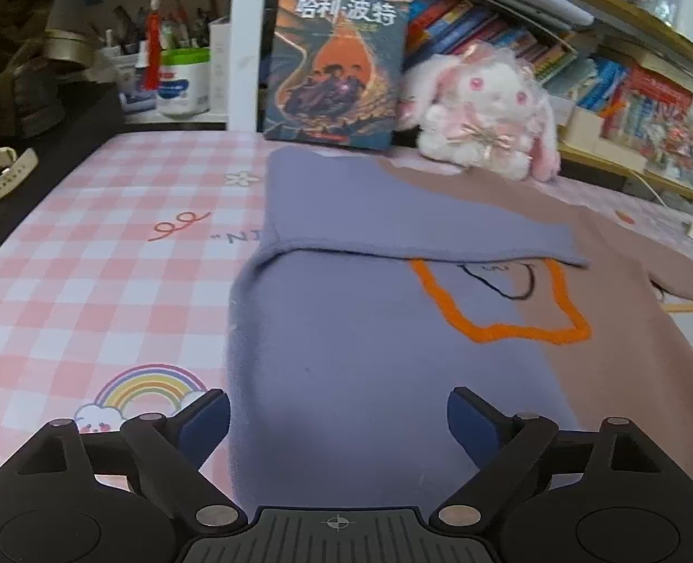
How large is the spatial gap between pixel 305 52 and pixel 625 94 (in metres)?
0.58

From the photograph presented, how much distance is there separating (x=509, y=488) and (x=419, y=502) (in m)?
0.12

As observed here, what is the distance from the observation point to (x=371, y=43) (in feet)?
1.45

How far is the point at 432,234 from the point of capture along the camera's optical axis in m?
0.35

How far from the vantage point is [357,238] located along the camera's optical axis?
0.32 metres

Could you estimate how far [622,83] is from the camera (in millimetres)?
568

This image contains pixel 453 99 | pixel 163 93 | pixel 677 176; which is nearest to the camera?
pixel 453 99

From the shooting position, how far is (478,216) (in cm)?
39.3

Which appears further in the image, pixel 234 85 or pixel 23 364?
pixel 234 85

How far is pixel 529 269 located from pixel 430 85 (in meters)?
0.29

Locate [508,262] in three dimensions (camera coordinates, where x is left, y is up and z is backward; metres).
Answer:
(-0.137, 0.017, -0.332)

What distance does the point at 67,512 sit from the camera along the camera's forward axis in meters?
0.05

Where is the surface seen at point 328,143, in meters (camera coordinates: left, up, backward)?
(0.023, 0.176, -0.509)

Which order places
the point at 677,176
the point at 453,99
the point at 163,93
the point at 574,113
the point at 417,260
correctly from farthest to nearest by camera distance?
the point at 677,176
the point at 574,113
the point at 163,93
the point at 453,99
the point at 417,260

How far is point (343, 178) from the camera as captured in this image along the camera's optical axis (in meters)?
0.38

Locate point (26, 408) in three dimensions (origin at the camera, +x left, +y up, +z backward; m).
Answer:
(0.179, -0.069, -0.173)

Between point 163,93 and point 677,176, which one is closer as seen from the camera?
point 163,93

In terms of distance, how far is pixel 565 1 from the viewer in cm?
40.5

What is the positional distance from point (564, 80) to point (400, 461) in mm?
679

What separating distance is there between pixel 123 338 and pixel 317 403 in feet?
0.41

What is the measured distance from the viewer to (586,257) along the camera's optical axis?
362mm

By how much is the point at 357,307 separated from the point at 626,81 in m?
0.70

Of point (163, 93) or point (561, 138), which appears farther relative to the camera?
point (561, 138)
